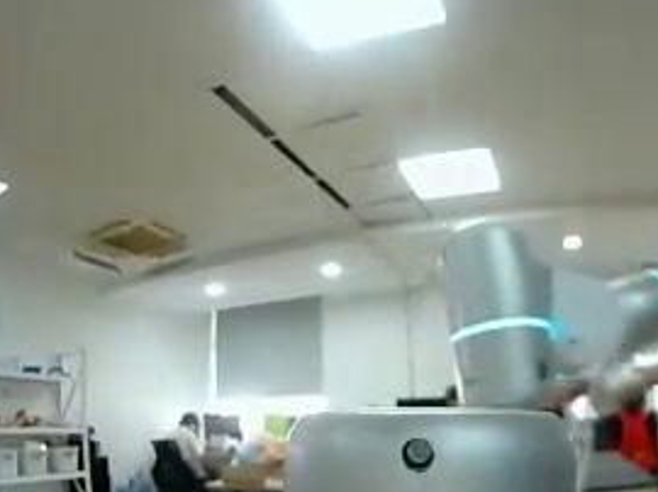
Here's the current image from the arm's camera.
distance camera the spot at pixel <625, 81>
[feet] Just the number.
7.6
I need to know which of the spot at pixel <308, 293> and the spot at pixel <266, 15> is farther from the camera.
spot at pixel <308, 293>
distance camera the spot at pixel <383, 320>
[feet] Just the number.
17.2
Which of the spot at pixel <179, 322> and the spot at pixel <71, 35> is at the front, depth-wise?
spot at pixel <71, 35>
how far away is the spot at pixel <522, 193> from the camera in this shot
[feet] Just the number.
12.2
In three-dimensional space, how far apart are the spot at pixel <266, 15> and the spot at pixel <625, 81>? [feet] Just the number.
5.9
Taking depth into account, what's the distance between the spot at pixel <179, 322> and the spot at pixel <308, 293>? [feet] Just the number.
5.5
Next, the distance between the spot at pixel <522, 193> and the spot at pixel <71, 35>. [feet] Just the number.
10.4
